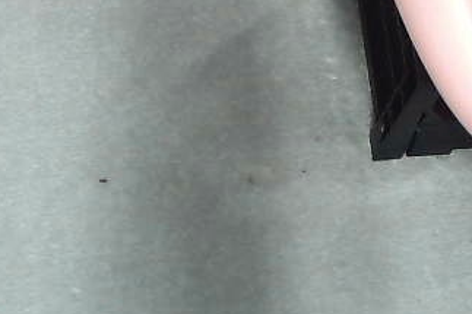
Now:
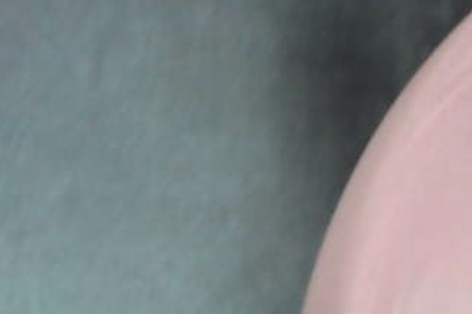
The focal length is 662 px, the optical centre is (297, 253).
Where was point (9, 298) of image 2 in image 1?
out of view
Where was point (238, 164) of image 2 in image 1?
out of view
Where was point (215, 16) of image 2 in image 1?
out of view
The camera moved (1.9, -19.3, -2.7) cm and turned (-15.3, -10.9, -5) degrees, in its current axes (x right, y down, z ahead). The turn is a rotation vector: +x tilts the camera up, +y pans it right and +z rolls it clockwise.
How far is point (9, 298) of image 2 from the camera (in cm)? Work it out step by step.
In image 1: out of view, so can't triangulate
Depth by eye ≈ 35.0 cm
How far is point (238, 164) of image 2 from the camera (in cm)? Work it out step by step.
In image 1: out of view, so can't triangulate
Depth by eye ≈ 34.2 cm
